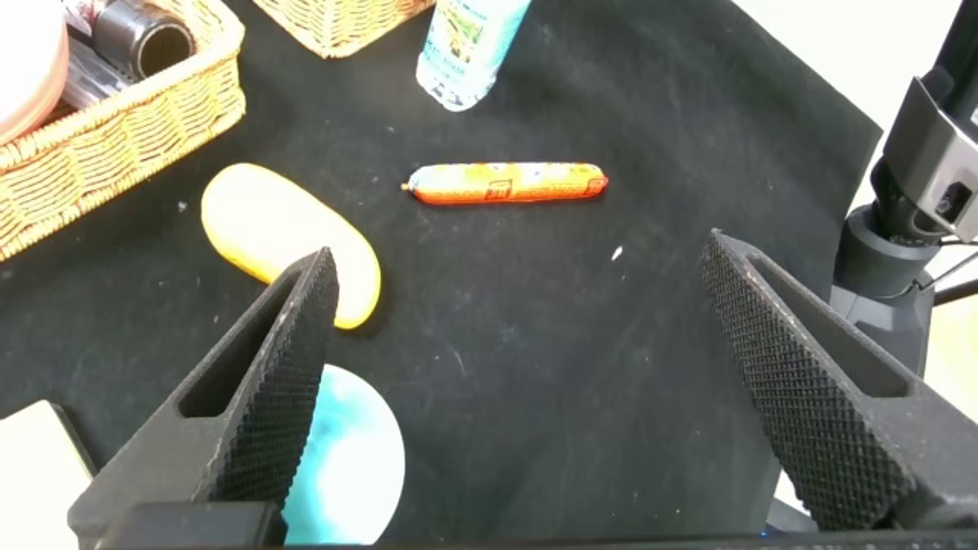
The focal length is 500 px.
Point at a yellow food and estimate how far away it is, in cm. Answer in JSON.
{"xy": [269, 223], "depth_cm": 27.6}
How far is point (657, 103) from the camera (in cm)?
50.6
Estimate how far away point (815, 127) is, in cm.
58.7
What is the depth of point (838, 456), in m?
0.078
